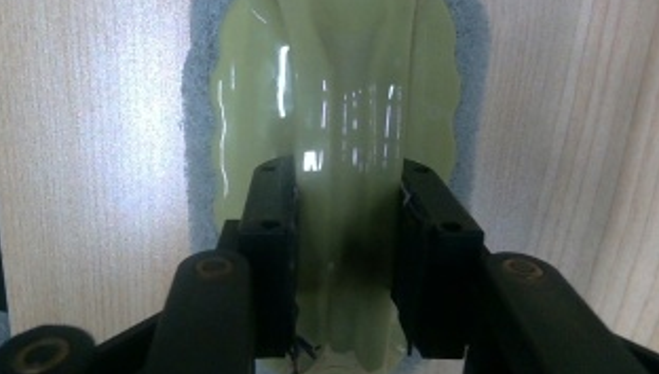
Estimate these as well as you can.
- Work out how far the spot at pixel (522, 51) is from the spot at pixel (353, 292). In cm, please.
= 9.5
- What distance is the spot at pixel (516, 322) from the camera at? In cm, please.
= 6.3
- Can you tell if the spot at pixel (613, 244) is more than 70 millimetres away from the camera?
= yes
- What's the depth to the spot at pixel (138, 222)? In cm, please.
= 14.8
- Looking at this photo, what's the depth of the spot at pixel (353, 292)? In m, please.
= 0.092
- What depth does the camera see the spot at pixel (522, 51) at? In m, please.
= 0.141
